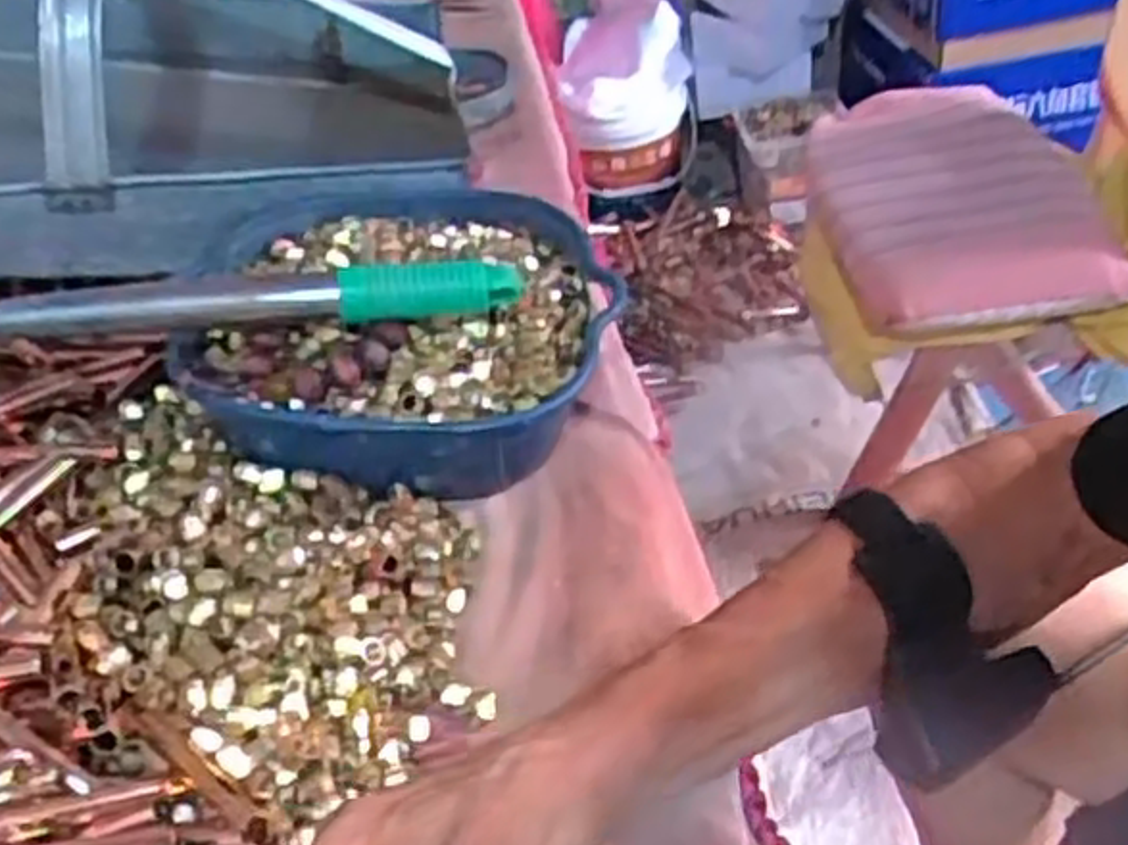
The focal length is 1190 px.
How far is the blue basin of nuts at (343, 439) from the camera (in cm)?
66.1
